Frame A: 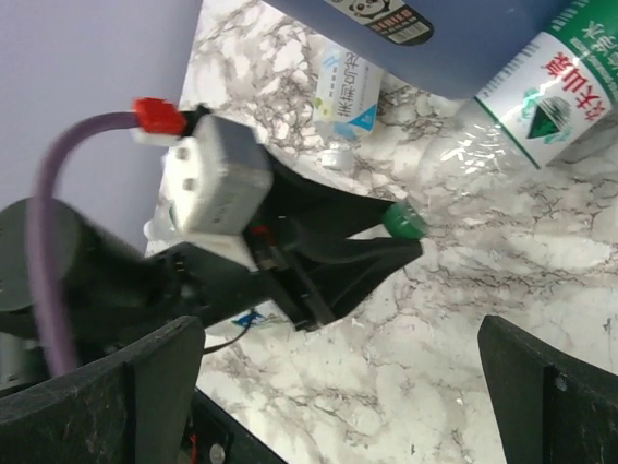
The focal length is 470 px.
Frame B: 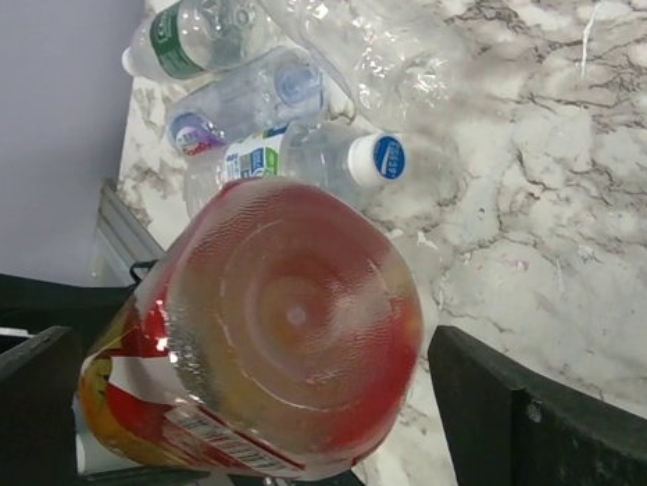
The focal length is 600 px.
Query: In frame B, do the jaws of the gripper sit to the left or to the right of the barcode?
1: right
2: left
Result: 1
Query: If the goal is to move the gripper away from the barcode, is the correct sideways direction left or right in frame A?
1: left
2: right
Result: 1
